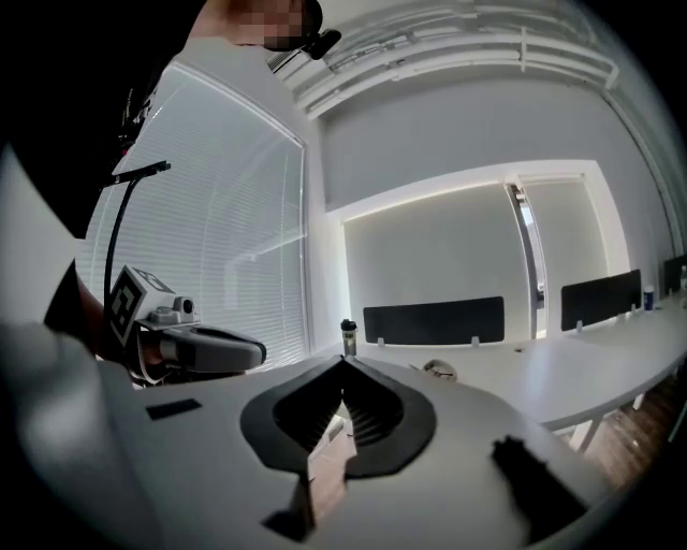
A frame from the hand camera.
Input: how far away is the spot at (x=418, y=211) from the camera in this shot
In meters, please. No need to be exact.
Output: 1.07 m
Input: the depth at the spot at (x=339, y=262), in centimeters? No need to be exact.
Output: 131 cm
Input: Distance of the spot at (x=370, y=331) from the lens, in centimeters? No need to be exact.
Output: 100 cm
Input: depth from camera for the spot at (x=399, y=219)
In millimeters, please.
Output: 1137 mm
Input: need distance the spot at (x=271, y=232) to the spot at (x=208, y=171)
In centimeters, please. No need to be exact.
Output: 45 cm
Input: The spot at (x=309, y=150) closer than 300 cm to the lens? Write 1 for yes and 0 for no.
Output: 1
